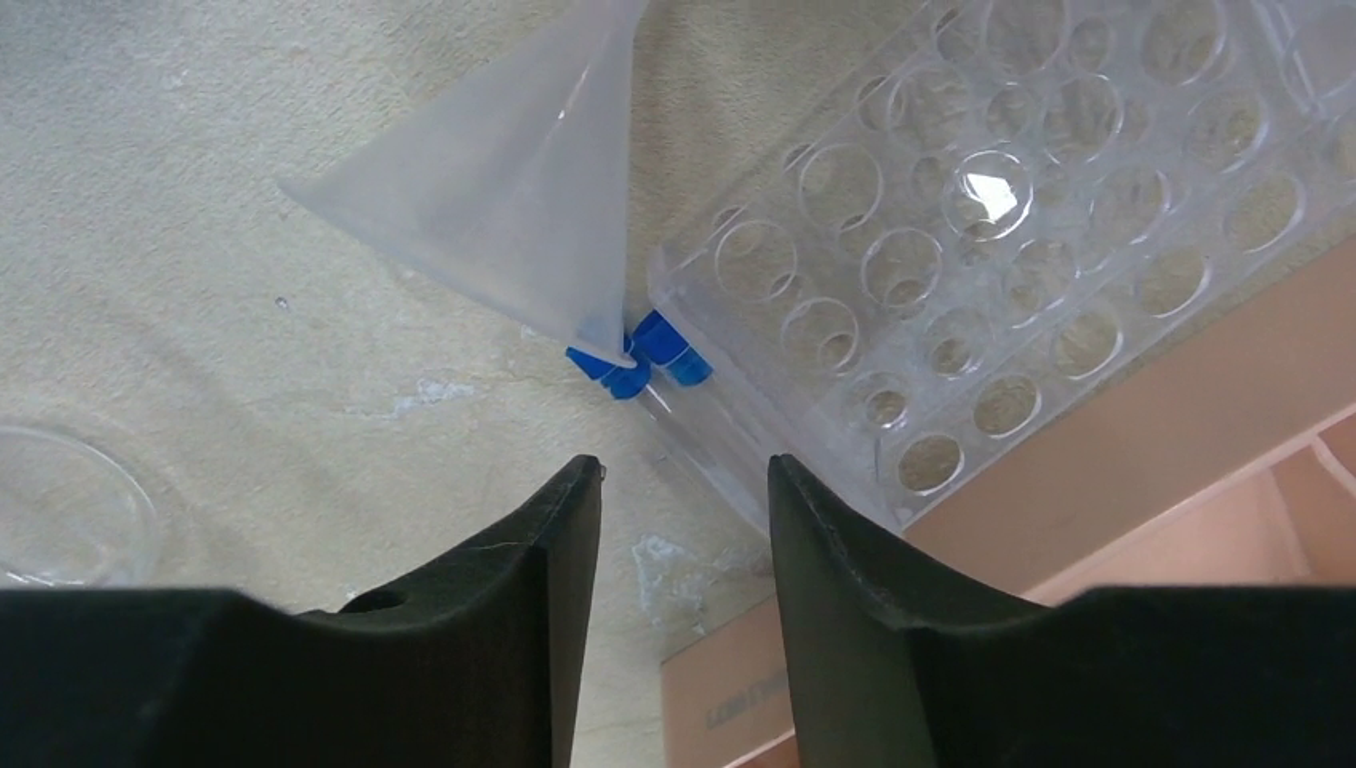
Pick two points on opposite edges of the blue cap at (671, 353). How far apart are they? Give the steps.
Actual size ≈ 1.9 cm
Edges: (641, 323), (700, 382)
Size in the image = √((700 - 641)² + (382 - 323)²) = 83 px
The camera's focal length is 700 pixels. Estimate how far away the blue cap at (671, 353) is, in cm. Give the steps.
Distance from the camera = focal length × actual size / size in the image = 700 × 1.9 / 83 = 16.0 cm
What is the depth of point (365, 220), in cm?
14.5
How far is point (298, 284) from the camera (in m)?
0.15
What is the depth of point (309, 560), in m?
0.18
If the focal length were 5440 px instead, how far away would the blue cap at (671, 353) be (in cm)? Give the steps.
Distance from the camera = focal length × actual size / size in the image = 5440 × 1.9 / 83 = 124.5 cm
